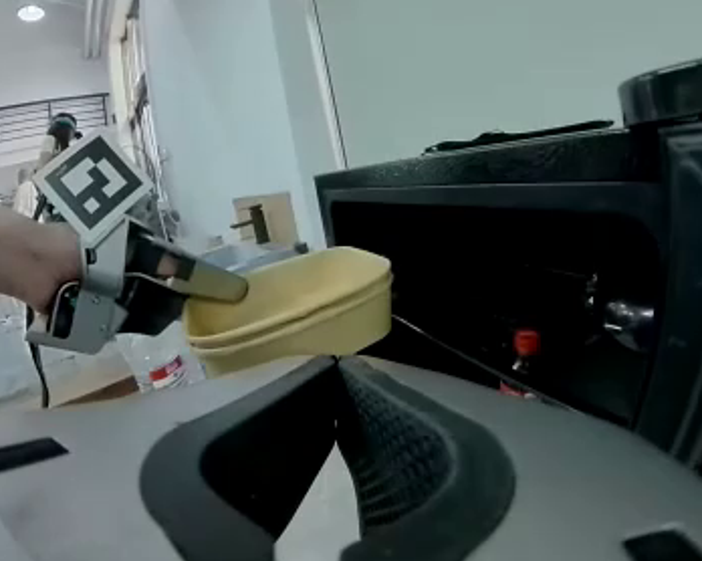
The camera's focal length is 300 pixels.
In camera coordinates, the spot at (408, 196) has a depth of 8.7 inches.
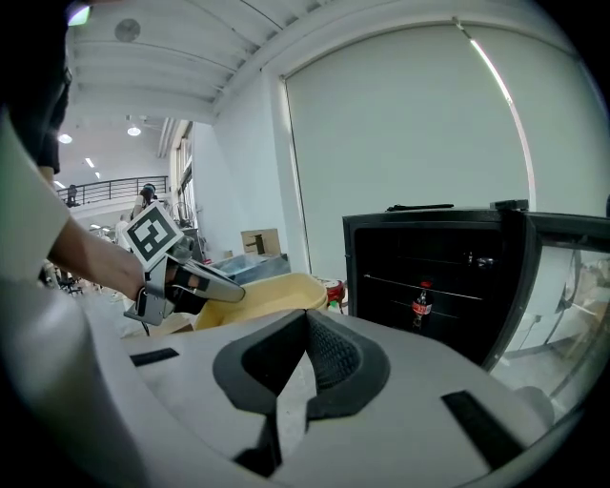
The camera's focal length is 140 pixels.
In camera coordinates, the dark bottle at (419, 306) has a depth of 13.8 inches.
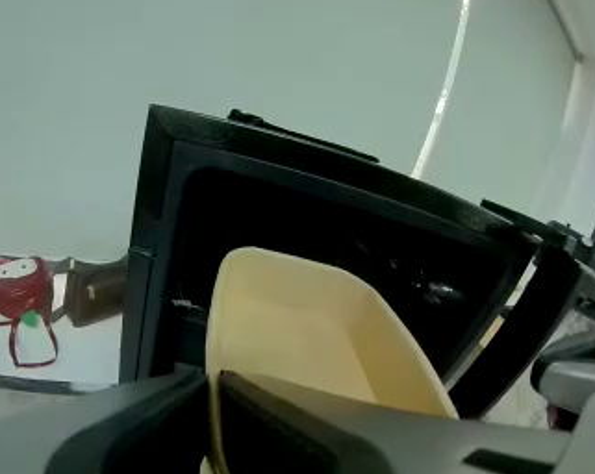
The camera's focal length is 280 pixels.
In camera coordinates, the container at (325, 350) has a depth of 7.2 inches.
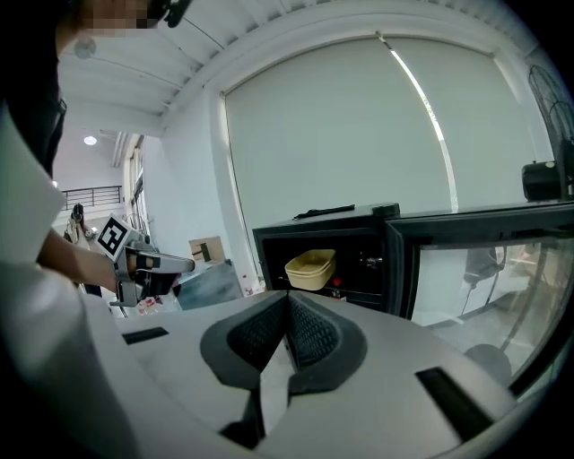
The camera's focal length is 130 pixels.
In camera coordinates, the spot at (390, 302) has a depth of 6.1 inches.
